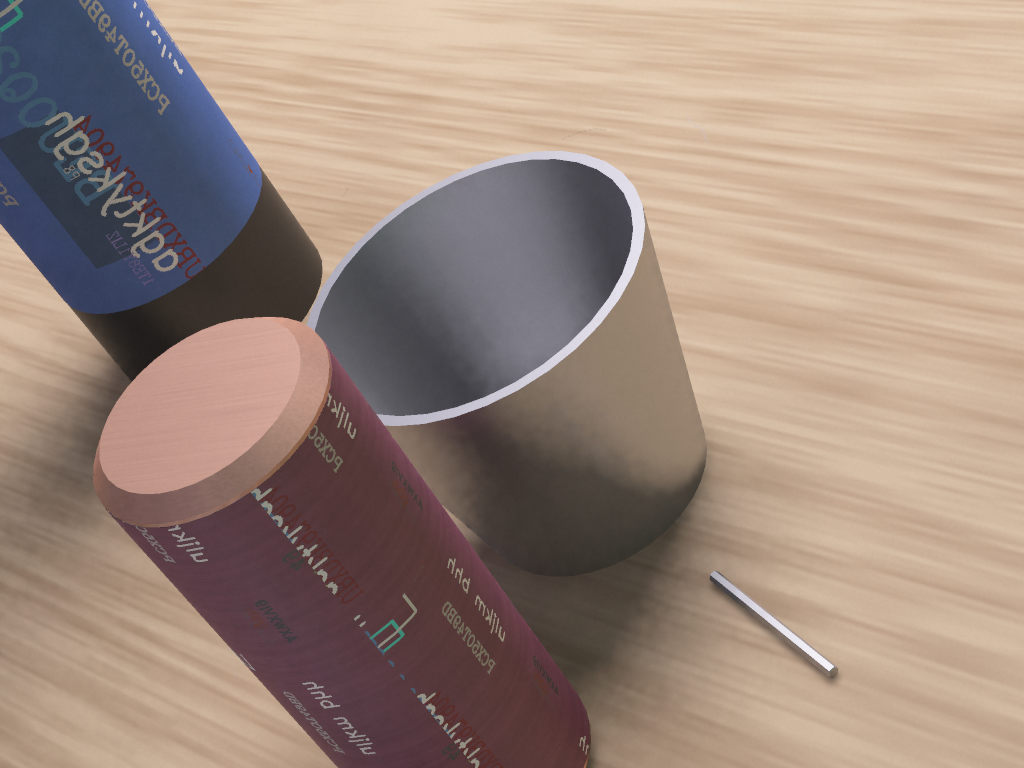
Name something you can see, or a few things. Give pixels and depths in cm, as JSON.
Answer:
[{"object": "can", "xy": [328, 558], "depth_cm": 36.5}]

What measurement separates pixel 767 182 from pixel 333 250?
15.5 cm

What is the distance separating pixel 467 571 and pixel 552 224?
0.12 meters

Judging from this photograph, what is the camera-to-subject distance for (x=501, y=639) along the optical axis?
0.41m

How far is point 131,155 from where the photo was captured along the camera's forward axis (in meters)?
0.56

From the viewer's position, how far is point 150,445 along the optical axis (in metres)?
0.36

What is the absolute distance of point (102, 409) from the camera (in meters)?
0.63

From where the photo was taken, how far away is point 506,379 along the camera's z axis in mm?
516

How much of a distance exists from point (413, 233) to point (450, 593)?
0.13 m

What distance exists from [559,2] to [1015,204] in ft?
0.74

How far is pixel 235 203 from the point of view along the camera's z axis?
58.6 cm

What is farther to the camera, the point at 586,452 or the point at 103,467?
the point at 586,452

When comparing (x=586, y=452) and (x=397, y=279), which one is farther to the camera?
(x=397, y=279)

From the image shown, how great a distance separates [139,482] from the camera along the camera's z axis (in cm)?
35.8

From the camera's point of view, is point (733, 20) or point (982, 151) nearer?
point (982, 151)

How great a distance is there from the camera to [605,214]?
1.559ft

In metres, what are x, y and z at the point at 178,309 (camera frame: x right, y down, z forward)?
(-0.103, -0.023, 0.587)

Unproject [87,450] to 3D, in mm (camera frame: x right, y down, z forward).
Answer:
(-138, 22, 616)
